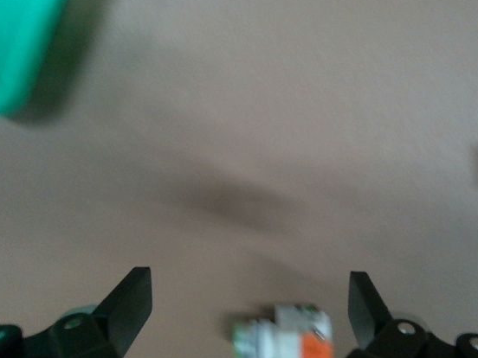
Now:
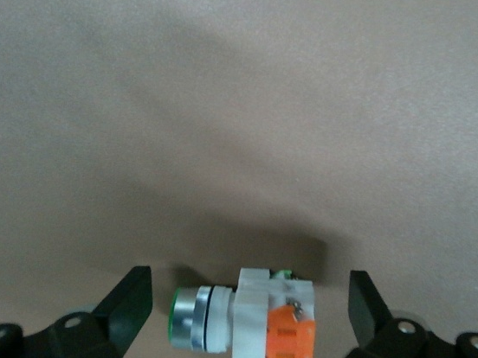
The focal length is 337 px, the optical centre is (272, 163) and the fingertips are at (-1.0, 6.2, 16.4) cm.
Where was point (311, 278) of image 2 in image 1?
[324, 307]
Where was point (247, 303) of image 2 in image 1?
[283, 330]
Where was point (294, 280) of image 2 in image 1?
[314, 312]
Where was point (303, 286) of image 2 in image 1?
[320, 315]
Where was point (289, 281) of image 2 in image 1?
[310, 312]
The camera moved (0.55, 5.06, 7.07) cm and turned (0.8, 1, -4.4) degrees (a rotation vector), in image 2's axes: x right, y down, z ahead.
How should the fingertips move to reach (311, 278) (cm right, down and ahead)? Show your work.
Match in image 1: (324, 307)
Lens distortion: small
With the camera's turn undone = (324, 307) rotated by (-0.8, -1, 4.4) degrees = (307, 316)
Shift in y = 316 − 278 = 38 px
Pixels from centre = 316 − 163 = 153 px
Depth = (focal length × move down − pixels from centre × move ahead) ÷ shift = (337 × 5.06 − 153 × 7.07) ÷ 38 = (1705.22 − 1081.71) ÷ 38 = 623.51 ÷ 38 = 16.4 cm
Right of the camera = (x − centre x) × depth ÷ focal length = (311 − 272) × 16.4 ÷ 337 = 1.9 cm
Down from the camera = (y − centre y) × depth ÷ focal length = (278 − 163) × 16.4 ÷ 337 = 5.6 cm
From the fingertips = (right, down, depth) − fingertips = (1.9, 5.6, 16.4) − (-1.0, 6.2, 16.4) = (2.9, -0.6, 0.0) cm
Is that point where the fingertips would close? maybe
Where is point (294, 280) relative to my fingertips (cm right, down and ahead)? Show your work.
Match in image 1: (314, 312)
Lens distortion: small
With the camera's turn undone = (314, 312) rotated by (-0.8, -1, 4.4) degrees = (297, 320)
Shift in y = 320 − 280 = 40 px
Pixels from centre = 320 − 163 = 157 px
Depth = (focal length × move down − pixels from centre × move ahead) ÷ shift = (337 × 5.06 − 157 × 7.07) ÷ 40 = (1705.22 − 1109.99) ÷ 40 = 595.23 ÷ 40 = 14.9 cm
Right of the camera = (x − centre x) × depth ÷ focal length = (294 − 272) × 14.9 ÷ 337 = 1.0 cm
Down from the camera = (y − centre y) × depth ÷ focal length = (280 − 163) × 14.9 ÷ 337 = 5.2 cm
From the fingertips = (right, down, depth) − fingertips = (1.0, 5.2, 14.9) − (-1.0, 6.2, 16.4) = (2.0, -1.0, -1.5) cm
Is that point where the fingertips would close? maybe
